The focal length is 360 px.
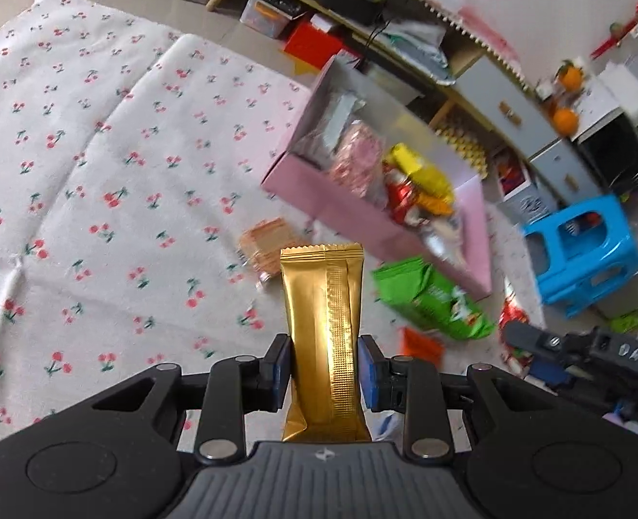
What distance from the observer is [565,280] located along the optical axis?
3.633 feet

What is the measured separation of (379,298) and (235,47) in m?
0.882

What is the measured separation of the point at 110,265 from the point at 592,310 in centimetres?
215.0

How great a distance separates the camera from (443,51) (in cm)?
100.2

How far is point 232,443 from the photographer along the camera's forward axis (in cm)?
6.0

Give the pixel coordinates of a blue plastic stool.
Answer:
[583, 255]

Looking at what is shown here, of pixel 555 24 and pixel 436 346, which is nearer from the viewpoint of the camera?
pixel 436 346

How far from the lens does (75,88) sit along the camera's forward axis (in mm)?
221

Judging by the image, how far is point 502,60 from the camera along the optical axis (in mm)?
865

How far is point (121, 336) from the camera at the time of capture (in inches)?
7.16

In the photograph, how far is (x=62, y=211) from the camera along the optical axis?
0.614 feet

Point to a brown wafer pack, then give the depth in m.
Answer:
[269, 241], 0.240 m

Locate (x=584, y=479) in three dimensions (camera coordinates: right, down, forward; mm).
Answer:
(47, 39, 42)

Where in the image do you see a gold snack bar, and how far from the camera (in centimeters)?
(324, 328), 14.4 centimeters

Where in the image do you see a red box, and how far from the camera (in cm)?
(315, 45), 93.3 cm

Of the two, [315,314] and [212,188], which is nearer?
[315,314]

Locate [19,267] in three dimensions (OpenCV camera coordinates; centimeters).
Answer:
(-17.8, 0.5, 15.8)

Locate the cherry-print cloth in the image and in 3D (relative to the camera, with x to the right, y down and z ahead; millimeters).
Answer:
[61, 183], at (-173, -51, 193)

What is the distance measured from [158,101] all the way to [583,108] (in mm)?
1387

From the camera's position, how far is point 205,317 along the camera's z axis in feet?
0.704

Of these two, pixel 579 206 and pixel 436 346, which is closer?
pixel 436 346

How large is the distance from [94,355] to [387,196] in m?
0.276
